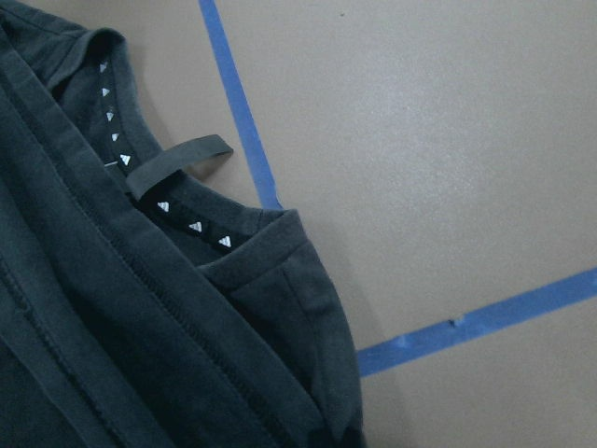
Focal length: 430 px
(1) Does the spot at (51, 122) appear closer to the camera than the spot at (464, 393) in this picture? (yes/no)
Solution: No.
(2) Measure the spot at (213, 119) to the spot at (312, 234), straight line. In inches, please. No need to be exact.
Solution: About 4 in.
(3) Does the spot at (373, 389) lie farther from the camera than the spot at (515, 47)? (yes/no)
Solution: No.
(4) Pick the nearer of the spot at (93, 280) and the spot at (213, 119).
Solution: The spot at (93, 280) is closer.
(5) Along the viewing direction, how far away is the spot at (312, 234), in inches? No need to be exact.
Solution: 8 in from the camera.
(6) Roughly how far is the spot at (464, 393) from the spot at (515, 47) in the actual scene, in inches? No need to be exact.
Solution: 7 in or so.
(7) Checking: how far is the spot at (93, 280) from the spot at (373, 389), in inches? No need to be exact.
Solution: Roughly 5 in in a straight line.
